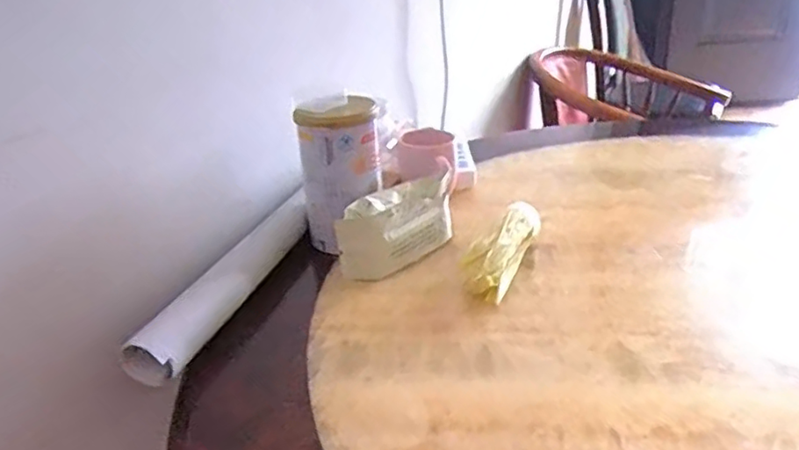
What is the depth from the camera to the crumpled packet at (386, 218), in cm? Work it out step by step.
Opposite edges: (338, 249), (449, 210)
Actual size across the line of sight ≈ 14.2 cm
Size in pixels = √((449 − 338)² + (249 − 210)²) = 118 px
Focal length ≈ 600 px
Distance from the camera = focal length × actual size / size in pixels = 600 × 14.2 / 118 = 72.2 cm
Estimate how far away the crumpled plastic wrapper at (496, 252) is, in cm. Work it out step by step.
Opposite edges: (524, 201), (472, 295)
Actual size across the line of sight ≈ 12.5 cm
Size in pixels = √((524 − 472)² + (295 − 201)²) = 107 px
Distance from the camera = focal length × actual size / size in pixels = 600 × 12.5 / 107 = 70.1 cm
